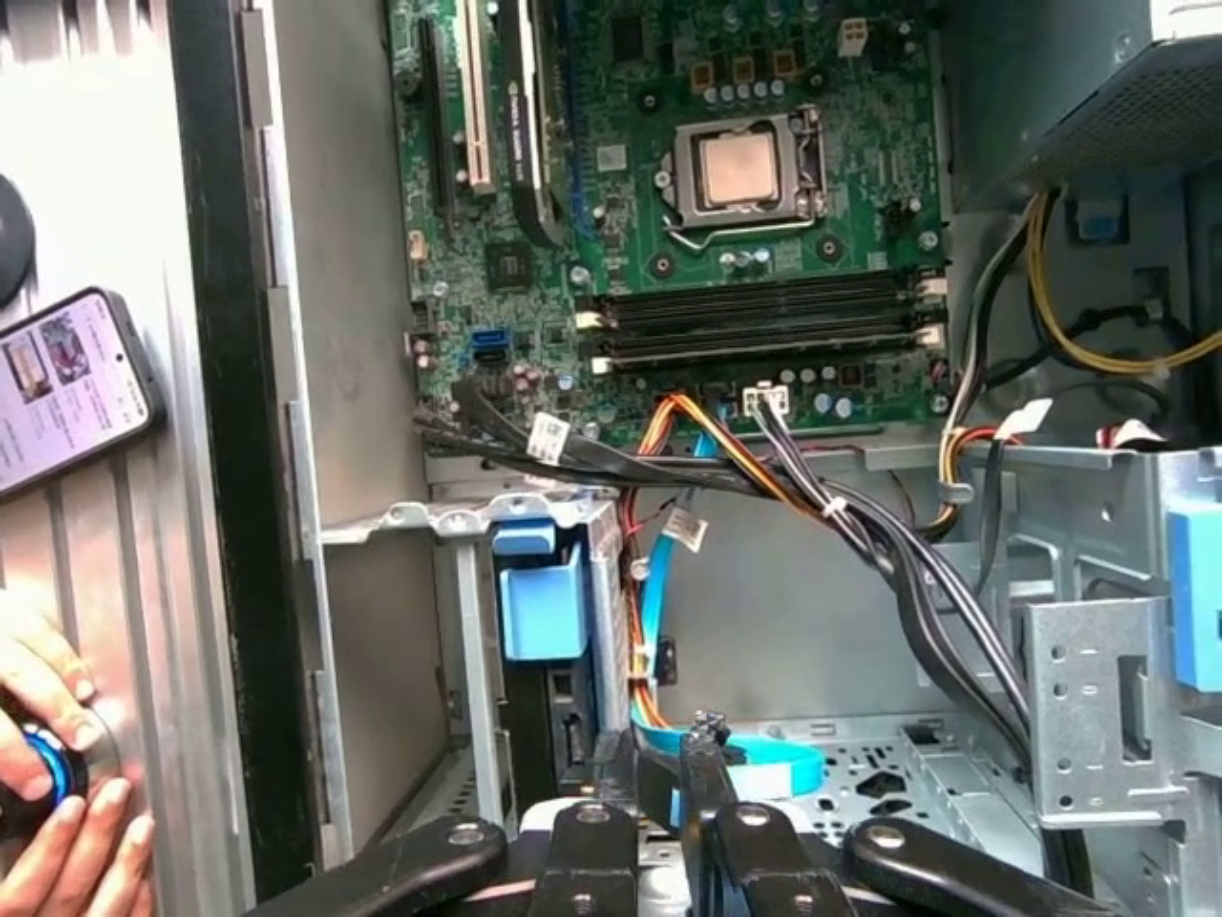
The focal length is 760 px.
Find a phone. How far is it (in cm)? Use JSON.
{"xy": [79, 386], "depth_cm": 38.2}
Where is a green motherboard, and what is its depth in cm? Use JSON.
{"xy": [669, 195], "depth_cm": 34.2}
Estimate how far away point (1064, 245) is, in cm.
33.7
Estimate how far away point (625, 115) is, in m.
0.345
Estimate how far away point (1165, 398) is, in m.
0.317
